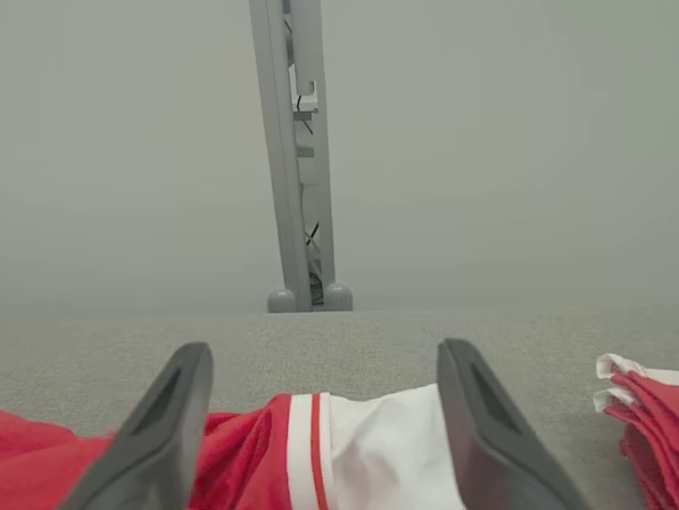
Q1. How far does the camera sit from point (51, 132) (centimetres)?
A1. Looks like 67.7 centimetres.

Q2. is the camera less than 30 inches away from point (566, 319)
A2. Yes.

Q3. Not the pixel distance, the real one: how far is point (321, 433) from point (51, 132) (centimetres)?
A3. Roughly 60.9 centimetres in a straight line.

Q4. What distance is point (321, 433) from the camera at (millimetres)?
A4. Close to 222 millimetres.

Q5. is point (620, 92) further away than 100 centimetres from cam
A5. No.

